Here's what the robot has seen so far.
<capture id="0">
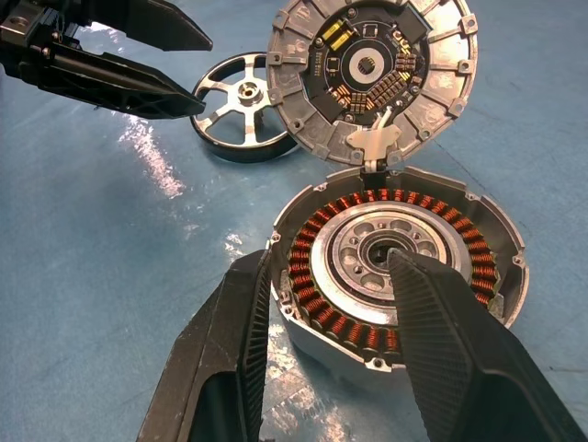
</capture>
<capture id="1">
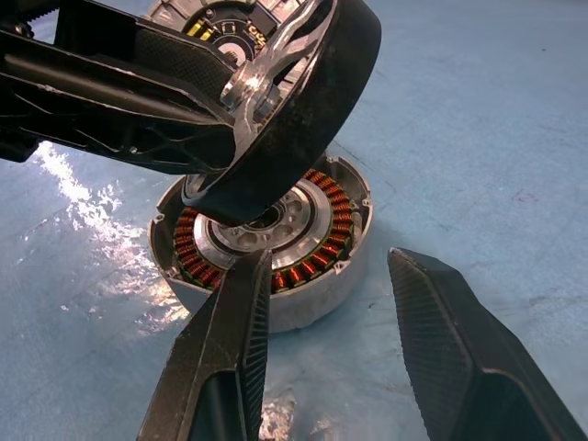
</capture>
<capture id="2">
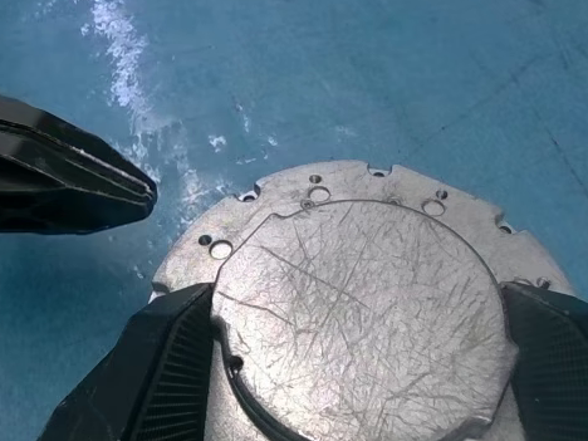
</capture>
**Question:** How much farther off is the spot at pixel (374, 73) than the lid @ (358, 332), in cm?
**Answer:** 12.3

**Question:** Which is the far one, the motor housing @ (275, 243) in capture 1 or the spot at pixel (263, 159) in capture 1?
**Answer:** motor housing @ (275, 243) in capture 1

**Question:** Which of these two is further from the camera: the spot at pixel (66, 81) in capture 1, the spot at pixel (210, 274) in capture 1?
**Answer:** spot at pixel (210, 274) in capture 1

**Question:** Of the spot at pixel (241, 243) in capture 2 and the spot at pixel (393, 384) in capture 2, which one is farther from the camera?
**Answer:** spot at pixel (241, 243) in capture 2

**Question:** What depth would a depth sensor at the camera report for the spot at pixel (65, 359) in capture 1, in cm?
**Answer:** 15.3

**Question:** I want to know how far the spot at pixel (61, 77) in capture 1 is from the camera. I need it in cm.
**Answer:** 7.4

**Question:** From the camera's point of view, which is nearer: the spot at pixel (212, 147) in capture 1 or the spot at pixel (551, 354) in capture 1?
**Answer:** spot at pixel (212, 147) in capture 1

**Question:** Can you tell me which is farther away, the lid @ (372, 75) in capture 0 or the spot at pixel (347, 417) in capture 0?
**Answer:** lid @ (372, 75) in capture 0

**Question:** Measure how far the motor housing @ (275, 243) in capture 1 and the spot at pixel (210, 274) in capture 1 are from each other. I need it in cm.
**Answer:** 2.8

